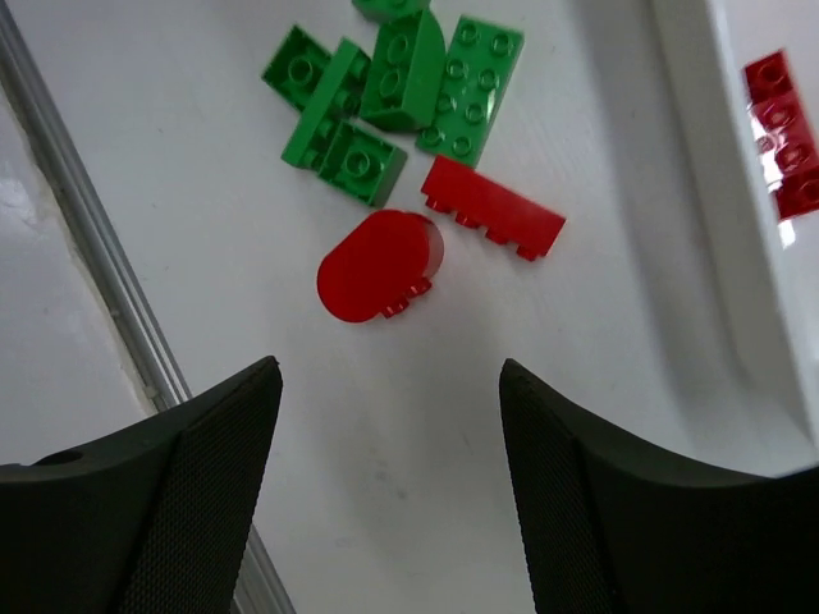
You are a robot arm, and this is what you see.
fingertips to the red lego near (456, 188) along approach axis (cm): 10
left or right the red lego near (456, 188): right
